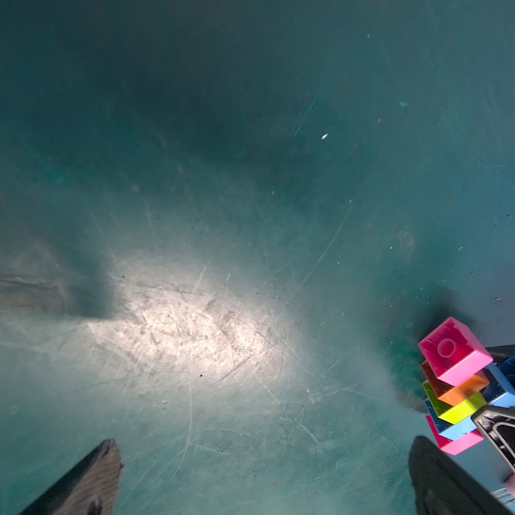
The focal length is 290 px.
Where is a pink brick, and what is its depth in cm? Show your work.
Location: (457, 356)
Edge pixels: (431, 369), (474, 336)
Size in pixels = sqrt((474 - 431)^2 + (369 - 336)^2) = 54 px
True size ≈ 3.6 cm
Distance from the camera = focal length * true size / size in pixels = 290 * 3.6 / 54 = 19.3 cm
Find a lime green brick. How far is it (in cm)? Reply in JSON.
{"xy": [451, 413], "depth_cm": 21.6}
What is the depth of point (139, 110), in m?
0.096
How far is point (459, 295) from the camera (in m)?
0.222
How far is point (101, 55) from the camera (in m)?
0.087
